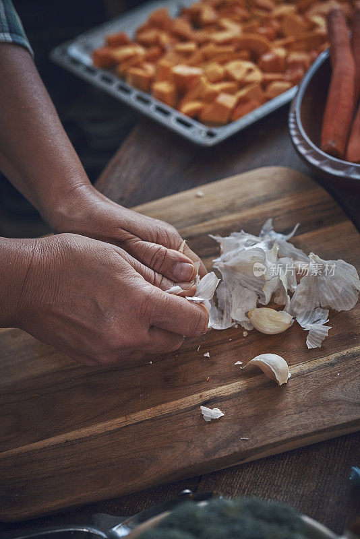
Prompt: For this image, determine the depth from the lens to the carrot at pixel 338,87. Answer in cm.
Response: approximately 65.5 centimeters

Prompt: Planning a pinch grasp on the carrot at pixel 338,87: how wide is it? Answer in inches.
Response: approximately 1.0 inches

